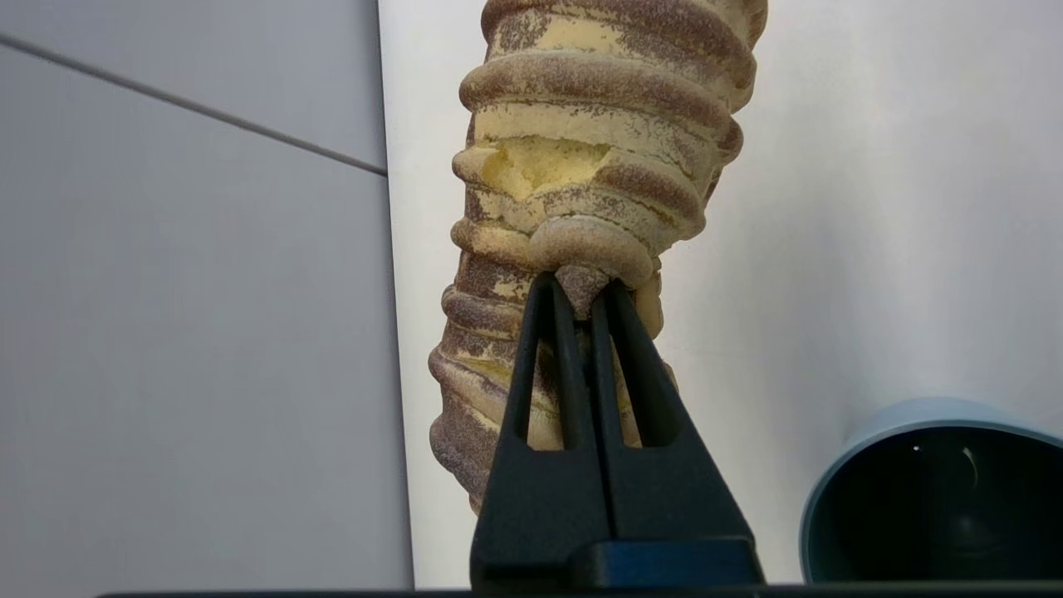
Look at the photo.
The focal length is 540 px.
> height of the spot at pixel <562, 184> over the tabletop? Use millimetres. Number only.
169
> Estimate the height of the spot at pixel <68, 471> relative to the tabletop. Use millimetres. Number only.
183
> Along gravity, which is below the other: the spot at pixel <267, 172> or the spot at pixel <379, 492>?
spot at pixel <379, 492>
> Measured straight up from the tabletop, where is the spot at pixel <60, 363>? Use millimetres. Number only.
188
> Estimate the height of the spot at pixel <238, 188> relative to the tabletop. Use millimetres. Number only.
111
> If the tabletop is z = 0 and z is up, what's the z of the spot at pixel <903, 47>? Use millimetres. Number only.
0
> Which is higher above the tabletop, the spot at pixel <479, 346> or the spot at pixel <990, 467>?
spot at pixel <479, 346>
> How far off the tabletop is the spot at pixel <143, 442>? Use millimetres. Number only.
156
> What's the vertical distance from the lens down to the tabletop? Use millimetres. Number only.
261
